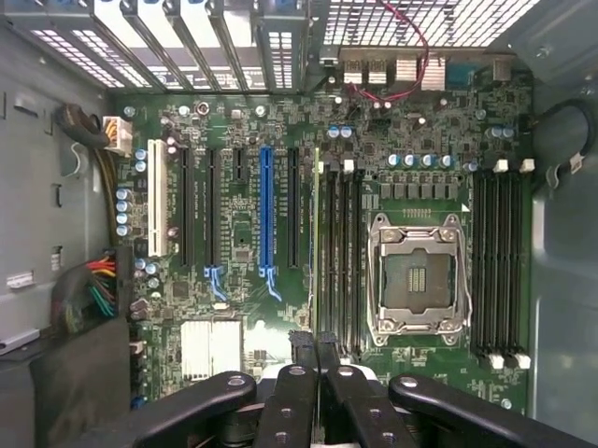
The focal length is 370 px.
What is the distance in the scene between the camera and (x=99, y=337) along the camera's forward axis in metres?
0.22

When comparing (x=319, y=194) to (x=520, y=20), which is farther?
(x=319, y=194)

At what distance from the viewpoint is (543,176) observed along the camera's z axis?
0.906ft

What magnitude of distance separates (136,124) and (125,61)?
64 mm

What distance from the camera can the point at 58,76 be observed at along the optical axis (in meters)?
0.22

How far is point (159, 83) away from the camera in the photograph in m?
0.26

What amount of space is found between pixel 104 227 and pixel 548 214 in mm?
333

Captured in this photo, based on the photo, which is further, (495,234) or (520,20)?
(495,234)

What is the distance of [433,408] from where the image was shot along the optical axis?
0.09m

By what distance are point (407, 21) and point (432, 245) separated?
0.15 m

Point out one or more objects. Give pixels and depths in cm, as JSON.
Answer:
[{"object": "empty processor socket", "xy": [415, 274], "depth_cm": 28.3}, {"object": "ram", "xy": [317, 244], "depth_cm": 27.6}]

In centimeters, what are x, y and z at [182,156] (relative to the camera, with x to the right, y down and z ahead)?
(-8.6, -5.4, 27.3)

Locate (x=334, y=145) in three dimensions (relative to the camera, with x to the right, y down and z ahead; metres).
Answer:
(0.028, -0.064, 0.282)

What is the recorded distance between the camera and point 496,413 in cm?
8.5

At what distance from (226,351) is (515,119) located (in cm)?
28.7

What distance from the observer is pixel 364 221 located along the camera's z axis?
0.931ft

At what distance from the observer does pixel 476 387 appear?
0.949ft

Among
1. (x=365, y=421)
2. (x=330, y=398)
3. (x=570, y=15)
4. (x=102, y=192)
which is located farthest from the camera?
(x=102, y=192)
